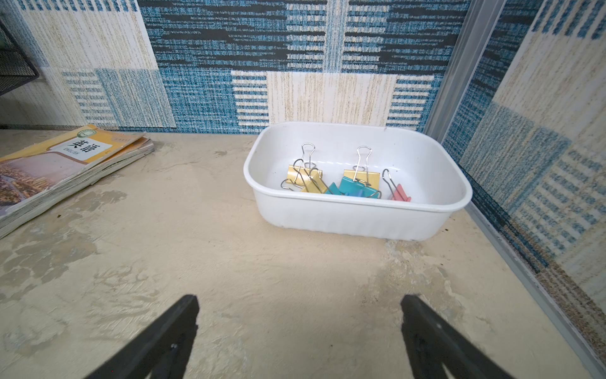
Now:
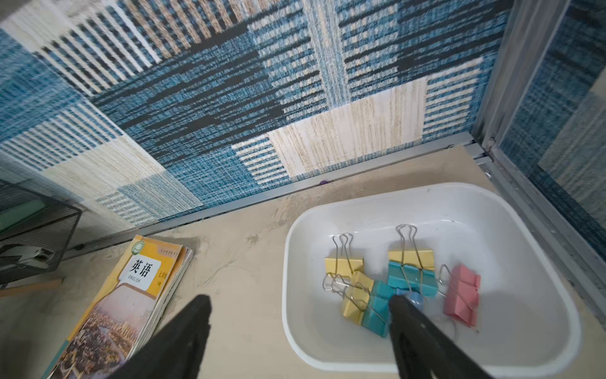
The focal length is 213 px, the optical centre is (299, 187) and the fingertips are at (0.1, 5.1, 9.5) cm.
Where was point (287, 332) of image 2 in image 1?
[245, 173]
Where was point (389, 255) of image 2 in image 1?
[344, 173]
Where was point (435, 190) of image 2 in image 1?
[390, 131]
